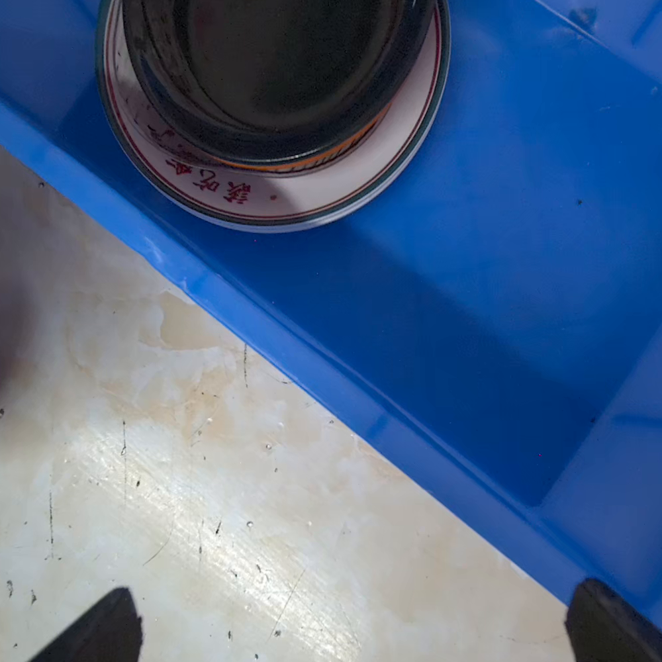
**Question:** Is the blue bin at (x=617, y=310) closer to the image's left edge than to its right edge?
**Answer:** No

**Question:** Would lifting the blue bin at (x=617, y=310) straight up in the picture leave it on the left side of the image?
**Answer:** No

